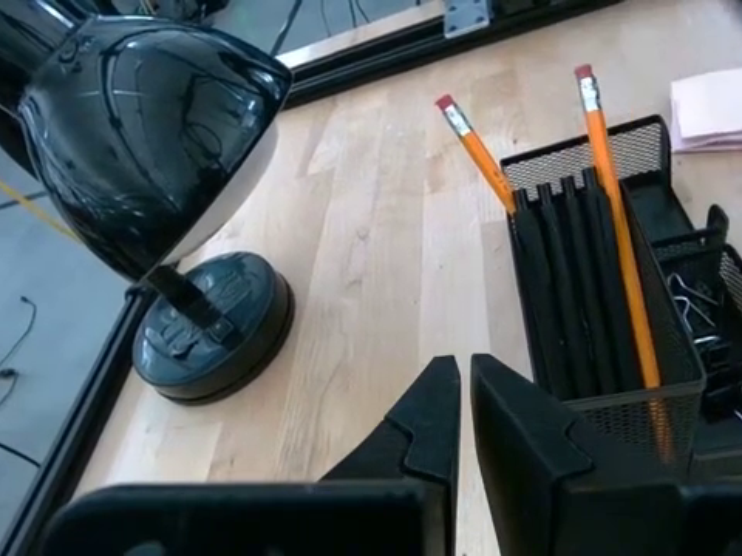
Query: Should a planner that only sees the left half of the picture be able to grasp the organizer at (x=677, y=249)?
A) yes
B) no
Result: B
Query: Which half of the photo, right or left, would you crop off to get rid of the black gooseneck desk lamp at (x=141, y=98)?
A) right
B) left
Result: B
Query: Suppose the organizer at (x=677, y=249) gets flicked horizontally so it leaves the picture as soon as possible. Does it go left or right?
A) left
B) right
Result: B
